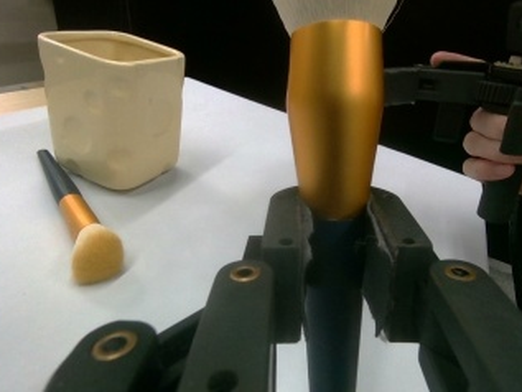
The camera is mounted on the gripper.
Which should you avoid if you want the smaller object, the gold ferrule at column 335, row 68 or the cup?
the cup

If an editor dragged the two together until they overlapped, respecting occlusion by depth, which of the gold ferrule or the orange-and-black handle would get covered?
the orange-and-black handle

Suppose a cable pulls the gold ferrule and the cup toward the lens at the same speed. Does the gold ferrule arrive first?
yes

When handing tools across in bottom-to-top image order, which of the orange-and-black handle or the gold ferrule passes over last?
the gold ferrule

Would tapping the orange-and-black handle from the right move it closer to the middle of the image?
no

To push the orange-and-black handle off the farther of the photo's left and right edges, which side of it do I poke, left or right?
left

